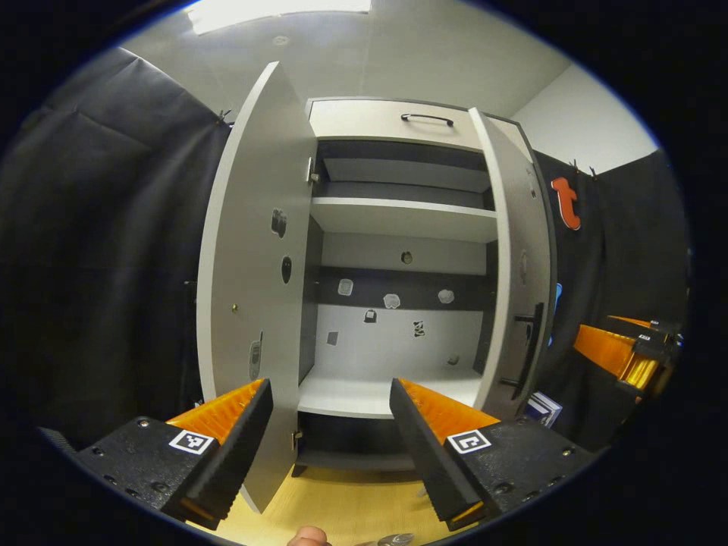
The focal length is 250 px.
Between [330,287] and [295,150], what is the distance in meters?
0.442

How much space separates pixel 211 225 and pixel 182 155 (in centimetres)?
67.3

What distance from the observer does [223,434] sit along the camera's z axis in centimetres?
7.0

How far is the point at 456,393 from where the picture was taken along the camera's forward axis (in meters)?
0.488

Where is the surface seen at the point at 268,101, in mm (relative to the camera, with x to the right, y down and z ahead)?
(-92, -210, 182)

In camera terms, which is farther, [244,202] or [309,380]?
[309,380]

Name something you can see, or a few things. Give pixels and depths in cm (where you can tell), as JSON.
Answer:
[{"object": "small box", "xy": [542, 408]}, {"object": "cabinet", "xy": [404, 227], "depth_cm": 57.8}]

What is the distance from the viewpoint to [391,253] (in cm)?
66.6

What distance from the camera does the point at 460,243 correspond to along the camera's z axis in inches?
26.14

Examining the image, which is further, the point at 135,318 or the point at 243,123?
the point at 135,318

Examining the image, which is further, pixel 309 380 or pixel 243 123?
pixel 309 380

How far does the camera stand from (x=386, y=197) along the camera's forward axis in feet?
2.270

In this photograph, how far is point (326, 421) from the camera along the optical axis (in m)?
0.545

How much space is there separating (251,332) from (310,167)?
1.090 ft

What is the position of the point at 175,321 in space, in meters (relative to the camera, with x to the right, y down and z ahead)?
(-0.558, 0.166, 0.552)

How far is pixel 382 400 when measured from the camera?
0.453m

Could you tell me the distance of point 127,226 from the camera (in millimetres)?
355

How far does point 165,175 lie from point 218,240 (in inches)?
23.89
